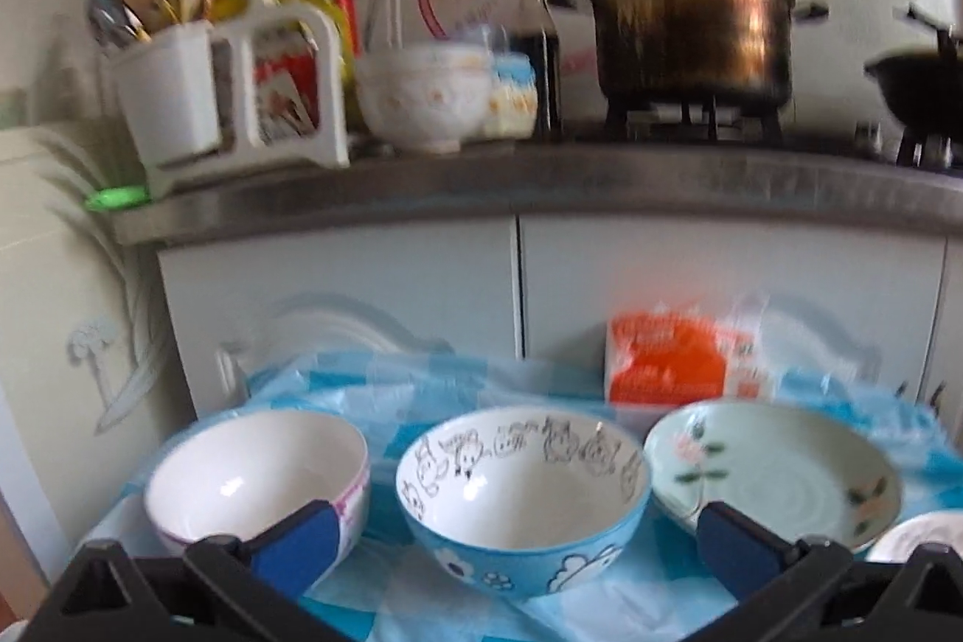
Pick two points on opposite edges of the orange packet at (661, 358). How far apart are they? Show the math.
Actual size ≈ 9.0 cm
Edges: (606, 357), (729, 360)
Size in pixels = √((729 - 606)² + (360 - 357)²) = 123 px
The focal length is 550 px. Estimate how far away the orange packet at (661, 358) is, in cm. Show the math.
Distance = focal length × actual size / size in pixels = 550 × 9.0 / 123 = 40.2 cm
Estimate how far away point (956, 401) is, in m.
0.45
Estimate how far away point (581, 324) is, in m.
0.46
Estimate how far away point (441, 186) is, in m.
0.41
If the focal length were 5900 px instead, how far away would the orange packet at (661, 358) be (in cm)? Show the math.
Distance = focal length × actual size / size in pixels = 5900 × 9.0 / 123 = 431.7 cm
